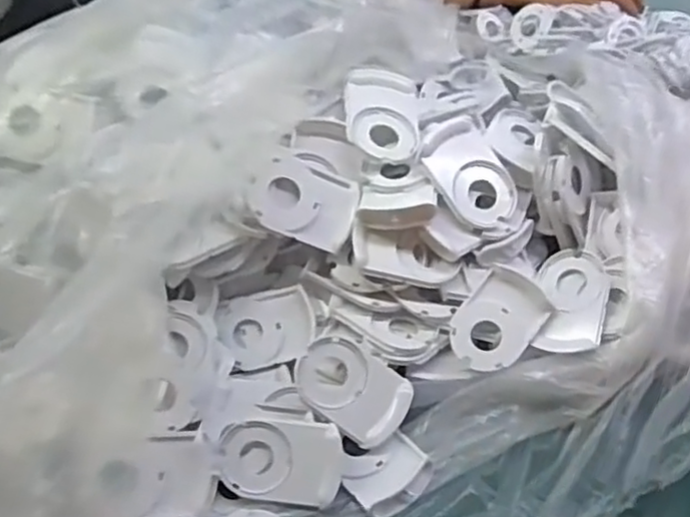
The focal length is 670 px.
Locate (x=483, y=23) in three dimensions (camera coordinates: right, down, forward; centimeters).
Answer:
(16.4, -26.5, 81.1)

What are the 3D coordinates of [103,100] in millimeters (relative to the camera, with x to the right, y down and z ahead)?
(-172, -110, 546)

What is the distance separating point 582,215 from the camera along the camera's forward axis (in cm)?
53.9

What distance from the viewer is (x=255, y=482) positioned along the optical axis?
45.7cm

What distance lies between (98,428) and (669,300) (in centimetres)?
40.6

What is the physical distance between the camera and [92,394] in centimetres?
45.2

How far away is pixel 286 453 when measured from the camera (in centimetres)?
45.9

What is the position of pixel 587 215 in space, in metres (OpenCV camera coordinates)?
(0.200, -0.034, 0.540)

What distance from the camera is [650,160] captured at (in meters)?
0.51

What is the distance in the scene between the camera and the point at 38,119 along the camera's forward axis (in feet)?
1.81

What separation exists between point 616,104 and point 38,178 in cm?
43.7

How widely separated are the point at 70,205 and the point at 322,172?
175 mm

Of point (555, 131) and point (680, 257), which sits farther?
point (555, 131)

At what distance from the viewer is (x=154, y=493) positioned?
43.8 centimetres

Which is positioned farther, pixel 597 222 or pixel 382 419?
pixel 597 222

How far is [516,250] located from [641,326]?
118 millimetres

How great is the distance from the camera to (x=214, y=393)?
47.5 centimetres

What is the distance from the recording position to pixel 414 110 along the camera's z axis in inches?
22.62

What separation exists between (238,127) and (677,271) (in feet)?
1.13

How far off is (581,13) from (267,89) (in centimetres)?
37.0
